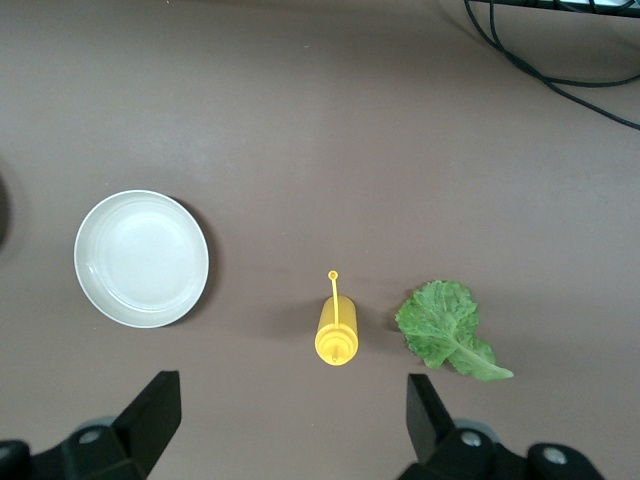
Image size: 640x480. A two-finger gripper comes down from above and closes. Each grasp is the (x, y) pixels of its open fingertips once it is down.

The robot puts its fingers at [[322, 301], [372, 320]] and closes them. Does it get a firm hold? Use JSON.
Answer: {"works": false, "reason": "misses"}

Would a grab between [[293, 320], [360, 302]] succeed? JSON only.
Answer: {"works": false, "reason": "slips"}

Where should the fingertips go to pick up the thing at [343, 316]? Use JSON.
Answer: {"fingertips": [[307, 337], [366, 342]]}

